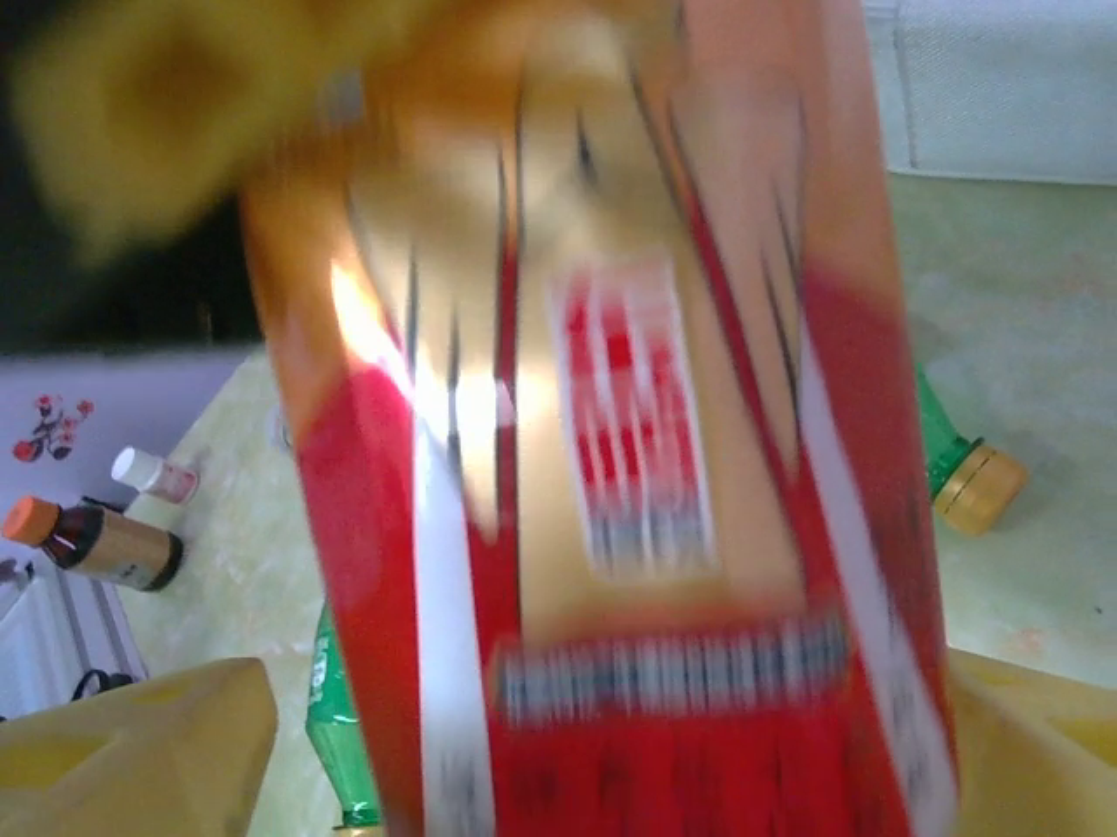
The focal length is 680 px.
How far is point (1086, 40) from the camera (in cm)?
22.7
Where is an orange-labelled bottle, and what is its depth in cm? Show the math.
Location: (95, 541)
Endpoints: (83, 573), (102, 507)
Span in pixels = √((102 − 83)² + (573 − 507)²) = 69 px
Physical span ≈ 4.3 cm
Distance = focal length × physical span / span in pixels = 680 × 4.3 / 69 = 42.4 cm
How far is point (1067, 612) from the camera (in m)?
0.219
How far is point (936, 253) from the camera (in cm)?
29.8
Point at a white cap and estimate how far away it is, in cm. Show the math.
Location: (137, 469)
Endpoints: (116, 460), (156, 477)
Span in pixels = √((156 − 116)² + (477 − 460)²) = 43 px
Physical span ≈ 3.0 cm
Distance = focal length × physical span / span in pixels = 680 × 3.0 / 43 = 47.4 cm
